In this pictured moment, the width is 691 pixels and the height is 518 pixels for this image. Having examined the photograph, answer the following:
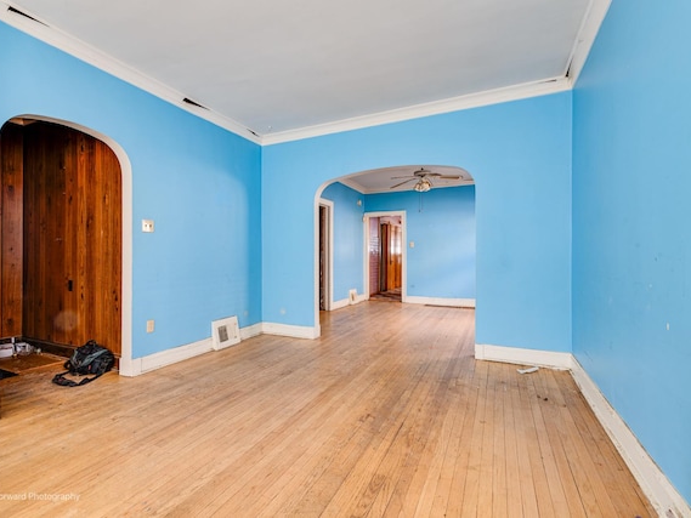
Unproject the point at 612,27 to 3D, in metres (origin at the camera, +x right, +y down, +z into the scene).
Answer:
(1.71, -1.49, 2.26)

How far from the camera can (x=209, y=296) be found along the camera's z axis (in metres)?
4.07

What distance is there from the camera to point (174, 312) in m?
3.61

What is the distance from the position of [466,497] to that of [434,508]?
194 mm

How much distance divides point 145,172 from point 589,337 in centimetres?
430

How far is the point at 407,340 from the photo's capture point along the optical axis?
471 centimetres

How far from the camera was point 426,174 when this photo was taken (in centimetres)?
626

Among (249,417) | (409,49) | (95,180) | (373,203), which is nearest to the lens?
(249,417)

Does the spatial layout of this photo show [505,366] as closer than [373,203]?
Yes

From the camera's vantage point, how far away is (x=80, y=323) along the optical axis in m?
3.56

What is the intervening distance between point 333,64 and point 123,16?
1671mm

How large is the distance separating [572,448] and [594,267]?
139 cm

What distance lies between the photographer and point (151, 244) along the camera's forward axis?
3367mm

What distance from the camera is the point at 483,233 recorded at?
3.87 metres

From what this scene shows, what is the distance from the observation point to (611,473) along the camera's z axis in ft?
6.06

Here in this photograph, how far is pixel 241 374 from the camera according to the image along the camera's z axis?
10.8 ft

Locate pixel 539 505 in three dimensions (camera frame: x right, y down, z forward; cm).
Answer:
(89, 114, 161)

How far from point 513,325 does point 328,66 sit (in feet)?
10.6

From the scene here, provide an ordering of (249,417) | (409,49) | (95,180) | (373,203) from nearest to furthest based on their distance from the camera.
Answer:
1. (249,417)
2. (409,49)
3. (95,180)
4. (373,203)

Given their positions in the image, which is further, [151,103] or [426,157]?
[426,157]

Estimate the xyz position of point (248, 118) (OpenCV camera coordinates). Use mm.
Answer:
(-1255, -1809, 4309)

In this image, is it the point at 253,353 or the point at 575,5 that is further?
the point at 253,353

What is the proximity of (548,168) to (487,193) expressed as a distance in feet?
2.00
